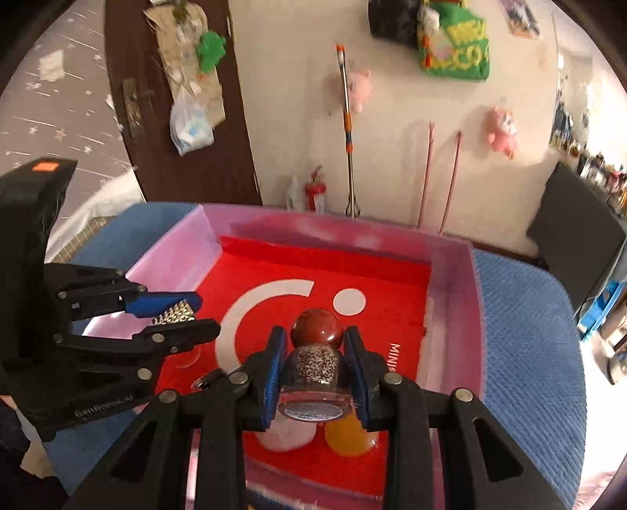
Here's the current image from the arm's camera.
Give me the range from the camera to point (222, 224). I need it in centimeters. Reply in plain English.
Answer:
The camera is separated from point (222, 224) by 29 centimeters.
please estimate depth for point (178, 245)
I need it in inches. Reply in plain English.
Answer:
Point (178, 245) appears at a camera distance of 10 inches.
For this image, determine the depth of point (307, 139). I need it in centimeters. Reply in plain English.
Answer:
Measured from the camera, point (307, 139) is 120 centimeters away.
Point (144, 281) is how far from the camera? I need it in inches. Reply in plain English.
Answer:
Along the camera's viewing axis, point (144, 281) is 9 inches out.
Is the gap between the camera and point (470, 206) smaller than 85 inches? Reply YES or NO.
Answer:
YES
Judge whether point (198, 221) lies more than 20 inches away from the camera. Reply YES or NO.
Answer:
NO
